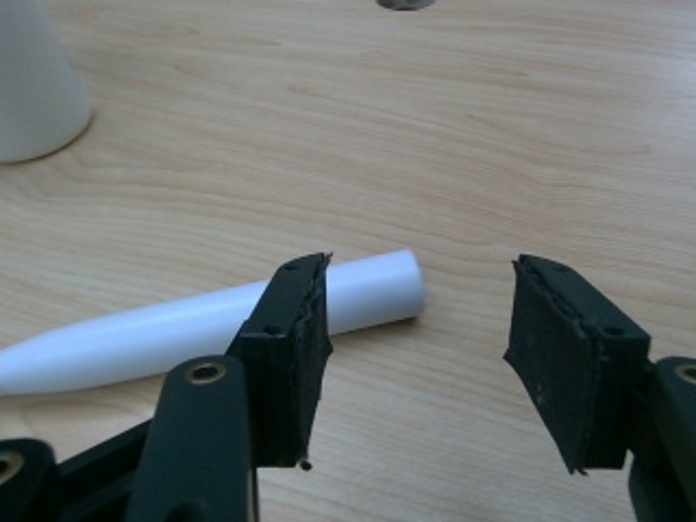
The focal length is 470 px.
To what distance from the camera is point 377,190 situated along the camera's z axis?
235mm

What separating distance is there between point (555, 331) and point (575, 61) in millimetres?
289

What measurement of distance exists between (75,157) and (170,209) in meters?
0.082

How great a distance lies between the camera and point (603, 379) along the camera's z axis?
0.067 meters

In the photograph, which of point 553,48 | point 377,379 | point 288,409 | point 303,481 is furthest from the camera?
point 553,48

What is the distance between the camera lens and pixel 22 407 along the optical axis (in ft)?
0.578

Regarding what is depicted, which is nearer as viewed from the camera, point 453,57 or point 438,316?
point 438,316

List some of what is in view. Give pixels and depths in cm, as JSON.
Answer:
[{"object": "white toothbrush", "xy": [157, 331], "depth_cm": 16.9}]

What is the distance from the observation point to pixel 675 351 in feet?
0.539

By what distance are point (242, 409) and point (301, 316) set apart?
0.070 feet

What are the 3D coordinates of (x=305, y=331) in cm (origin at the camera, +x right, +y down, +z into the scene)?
(-0.7, 1.2, 7.9)

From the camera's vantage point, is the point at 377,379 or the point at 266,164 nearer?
the point at 377,379

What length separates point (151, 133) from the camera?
11.20 inches

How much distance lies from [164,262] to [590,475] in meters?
0.186

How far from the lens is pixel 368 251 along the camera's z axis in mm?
209

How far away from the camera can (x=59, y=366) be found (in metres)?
0.166

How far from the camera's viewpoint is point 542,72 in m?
0.296

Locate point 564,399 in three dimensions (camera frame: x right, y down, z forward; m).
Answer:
(0.036, 0.023, 0.076)
